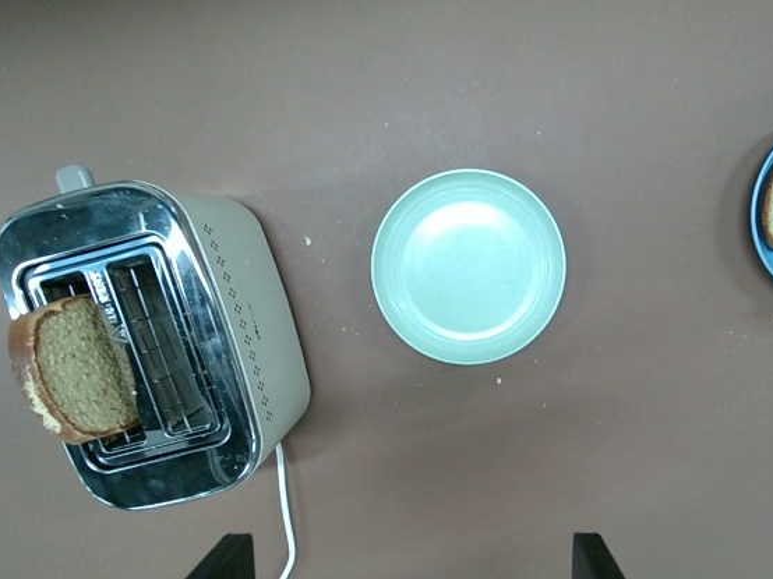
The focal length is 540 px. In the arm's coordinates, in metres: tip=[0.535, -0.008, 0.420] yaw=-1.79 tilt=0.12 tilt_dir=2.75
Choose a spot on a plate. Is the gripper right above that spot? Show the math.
Plate: at (468, 258)
Going straight down, the gripper lands at: (447, 319)
Gap right in the image ≈ 0.023 m
Gap up in the image ≈ 0.063 m
Image right, in the arm's axes = (cos(yaw), sin(yaw)) = (cos(-1.79), sin(-1.79)) = (-0.217, -0.976)
Image up, in the arm's axes = (-sin(yaw), cos(yaw)) = (0.976, -0.217)
Move = gap right × image right + gap up × image up = 0.023 × (-0.217, -0.976) + 0.063 × (0.976, -0.217) = (0.056, -0.036) m
Goal = tip + move = (0.535, -0.008) + (0.056, -0.036) = (0.591, -0.044) m
Distance to move = √(0.056² + (-0.036)²) = 0.067 m
Lined up (within 0.02 m)? 0.067 ≥ 0.02, so no
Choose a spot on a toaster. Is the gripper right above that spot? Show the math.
Toaster: at (176, 264)
Going straight down, the gripper lands at: (447, 319)
Gap right in the image ≈ -0.193 m
Gap up in the image ≈ 0.075 m
Image right, in the arm's axes = (cos(yaw), sin(yaw)) = (cos(-1.79), sin(-1.79)) = (-0.217, -0.976)
Image up, in the arm's axes = (-sin(yaw), cos(yaw)) = (0.976, -0.217)
Move = gap right × image right + gap up × image up = -0.193 × (-0.217, -0.976) + 0.075 × (0.976, -0.217) = (0.115, 0.172) m
Goal = tip + move = (0.535, -0.008) + (0.115, 0.172) = (0.650, 0.164) m
Distance to move = √(0.115² + 0.172²) = 0.207 m
Lined up (within 0.02 m)? 0.207 ≥ 0.02, so no
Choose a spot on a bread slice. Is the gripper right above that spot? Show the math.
Bread slice: at (74, 373)
Going straight down, the gripper lands at: (447, 319)
Gap right in the image ≈ -0.263 m
Gap up in the image ≈ 0.001 m
Image right, in the arm's axes = (cos(yaw), sin(yaw)) = (cos(-1.79), sin(-1.79)) = (-0.217, -0.976)
Image up, in the arm's axes = (-sin(yaw), cos(yaw)) = (0.976, -0.217)
Move = gap right × image right + gap up × image up = -0.263 × (-0.217, -0.976) + 0.001 × (0.976, -0.217) = (0.058, 0.256) m
Goal = tip + move = (0.535, -0.008) + (0.058, 0.256) = (0.593, 0.248) m
Distance to move = √(0.058² + 0.256²) = 0.262 m
Lined up (within 0.02 m)? 0.262 ≥ 0.02, so no
